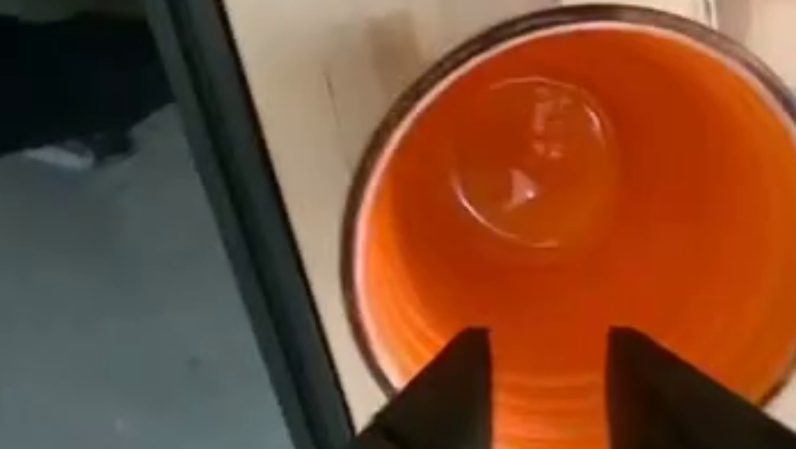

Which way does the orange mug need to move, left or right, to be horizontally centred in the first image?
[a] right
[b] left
[b] left
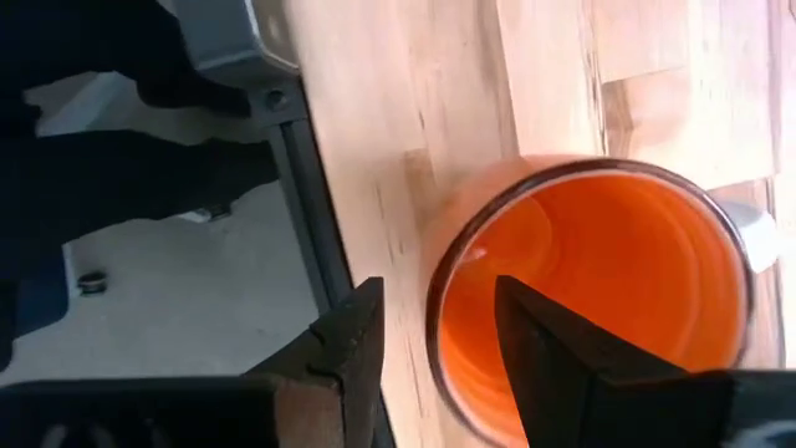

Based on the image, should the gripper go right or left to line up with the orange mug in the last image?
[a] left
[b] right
[b] right
